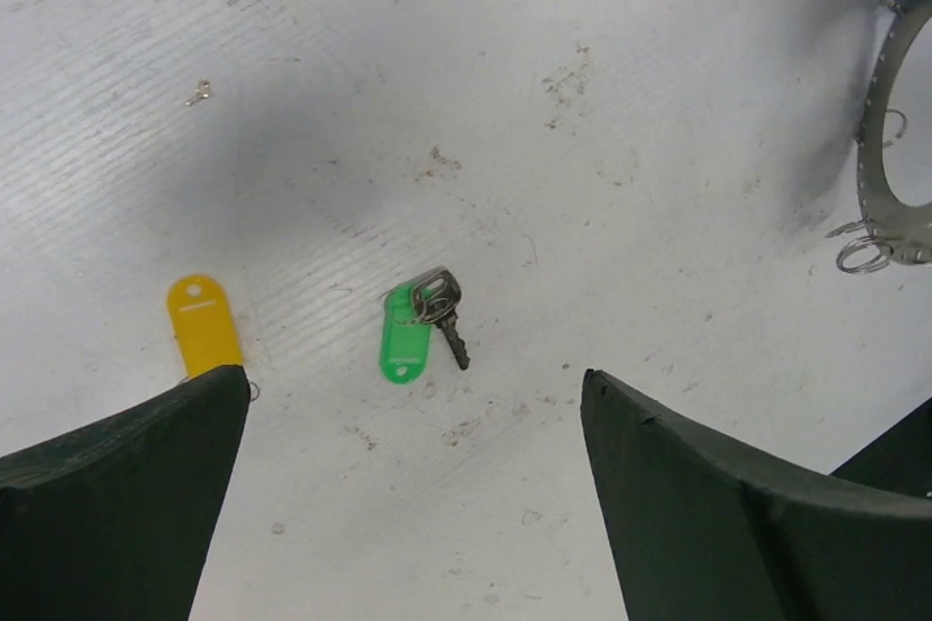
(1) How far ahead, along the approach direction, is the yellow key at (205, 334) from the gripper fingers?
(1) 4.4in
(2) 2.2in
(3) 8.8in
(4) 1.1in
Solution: 2
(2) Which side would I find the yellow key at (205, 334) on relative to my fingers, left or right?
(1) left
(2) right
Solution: 1
